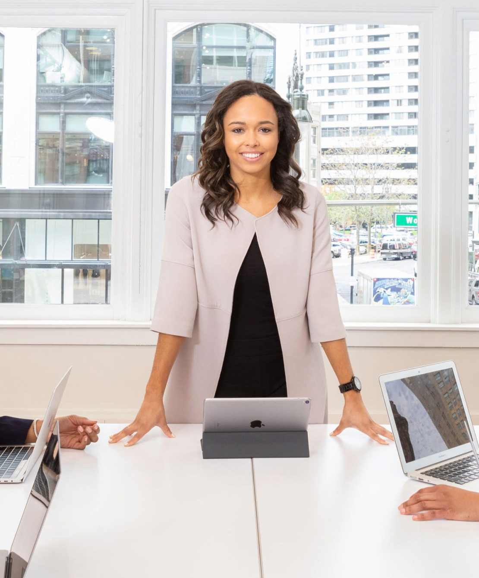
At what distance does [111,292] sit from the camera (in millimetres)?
3174

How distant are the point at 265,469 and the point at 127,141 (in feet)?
7.40

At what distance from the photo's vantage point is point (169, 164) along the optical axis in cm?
315

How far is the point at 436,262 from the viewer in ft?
10.3

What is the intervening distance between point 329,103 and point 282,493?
253cm

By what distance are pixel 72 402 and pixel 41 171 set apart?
1.27 meters

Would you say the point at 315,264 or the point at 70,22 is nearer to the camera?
the point at 315,264

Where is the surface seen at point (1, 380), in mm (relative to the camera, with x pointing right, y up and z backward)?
(-1246, -479, -3023)

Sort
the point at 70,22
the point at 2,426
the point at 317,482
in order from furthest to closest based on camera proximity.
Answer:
the point at 70,22, the point at 2,426, the point at 317,482

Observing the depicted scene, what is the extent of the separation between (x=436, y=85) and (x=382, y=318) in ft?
4.24

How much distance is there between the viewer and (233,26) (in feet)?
10.3

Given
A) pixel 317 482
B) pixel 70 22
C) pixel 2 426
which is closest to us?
pixel 317 482

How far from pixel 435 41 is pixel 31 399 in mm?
2885

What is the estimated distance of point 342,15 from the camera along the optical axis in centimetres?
311

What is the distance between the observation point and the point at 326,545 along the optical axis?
0.96m

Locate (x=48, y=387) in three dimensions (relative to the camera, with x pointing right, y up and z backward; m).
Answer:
(-1.00, -0.52, -3.03)

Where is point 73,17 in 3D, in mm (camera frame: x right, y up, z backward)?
(-888, 1450, -3078)

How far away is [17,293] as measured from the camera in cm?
320

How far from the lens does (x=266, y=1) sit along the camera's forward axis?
3055 mm

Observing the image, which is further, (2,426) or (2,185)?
(2,185)

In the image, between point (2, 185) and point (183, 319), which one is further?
point (2, 185)

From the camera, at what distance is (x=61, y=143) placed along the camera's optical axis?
125 inches

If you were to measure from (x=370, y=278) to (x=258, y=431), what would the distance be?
2.03 m
